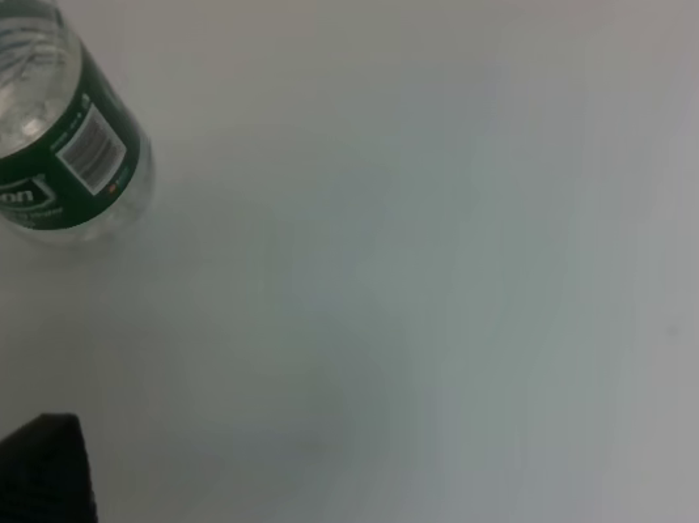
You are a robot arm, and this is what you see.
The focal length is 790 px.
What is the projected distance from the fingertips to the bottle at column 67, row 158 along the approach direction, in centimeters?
about 14.8 cm

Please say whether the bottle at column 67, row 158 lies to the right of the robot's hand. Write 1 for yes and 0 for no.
0

